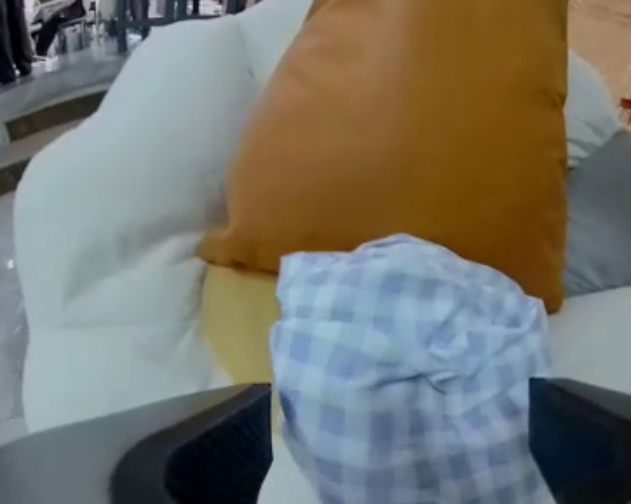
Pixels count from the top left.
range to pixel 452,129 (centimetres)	16.0
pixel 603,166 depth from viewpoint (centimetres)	22.6
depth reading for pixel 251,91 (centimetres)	32.9
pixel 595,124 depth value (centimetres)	22.6
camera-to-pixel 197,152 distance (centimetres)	28.3
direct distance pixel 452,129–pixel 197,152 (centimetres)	25.5
